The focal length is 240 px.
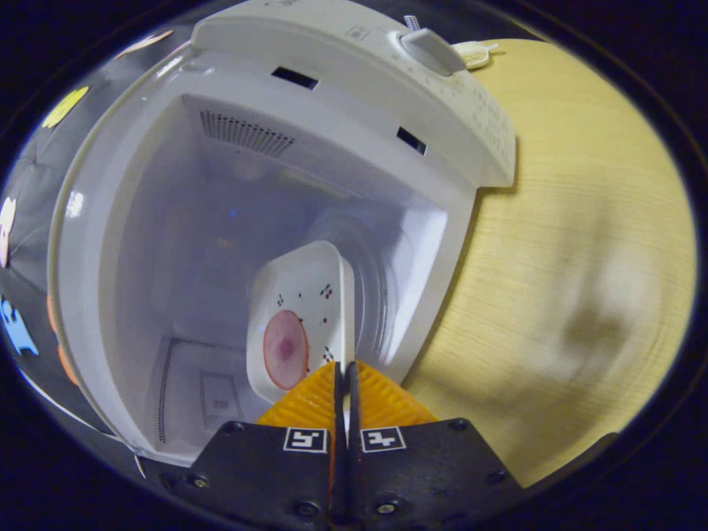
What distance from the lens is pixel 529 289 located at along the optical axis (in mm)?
128

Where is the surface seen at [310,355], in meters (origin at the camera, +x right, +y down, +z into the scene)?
(-0.031, 0.075, 0.159)

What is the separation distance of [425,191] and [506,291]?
0.097m

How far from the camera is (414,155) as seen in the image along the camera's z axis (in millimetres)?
129

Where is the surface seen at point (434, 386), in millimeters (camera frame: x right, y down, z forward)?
(67, 109, 160)

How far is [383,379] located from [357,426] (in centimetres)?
4.3

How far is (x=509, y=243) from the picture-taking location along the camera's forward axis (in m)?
0.149

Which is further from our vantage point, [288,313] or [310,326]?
[288,313]

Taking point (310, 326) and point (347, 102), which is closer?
point (347, 102)

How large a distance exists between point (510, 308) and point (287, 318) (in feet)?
0.571

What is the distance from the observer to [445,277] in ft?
0.521

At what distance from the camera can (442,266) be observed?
6.07 inches

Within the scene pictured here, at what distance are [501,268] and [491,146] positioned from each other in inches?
3.88

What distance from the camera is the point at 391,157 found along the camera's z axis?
0.124 metres

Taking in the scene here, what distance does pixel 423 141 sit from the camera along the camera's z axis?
0.406 ft

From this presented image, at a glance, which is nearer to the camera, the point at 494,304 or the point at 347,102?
the point at 347,102

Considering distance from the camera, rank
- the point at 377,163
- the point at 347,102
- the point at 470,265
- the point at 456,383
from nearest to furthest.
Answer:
the point at 347,102
the point at 377,163
the point at 456,383
the point at 470,265

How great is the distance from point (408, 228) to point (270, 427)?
16.4 cm

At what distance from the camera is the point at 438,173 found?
14.2cm

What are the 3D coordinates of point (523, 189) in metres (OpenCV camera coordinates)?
(0.138, -0.070, 0.145)

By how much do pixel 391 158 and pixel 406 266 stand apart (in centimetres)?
8.4

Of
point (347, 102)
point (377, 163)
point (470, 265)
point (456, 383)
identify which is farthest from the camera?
point (470, 265)

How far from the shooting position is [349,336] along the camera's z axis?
0.137 m
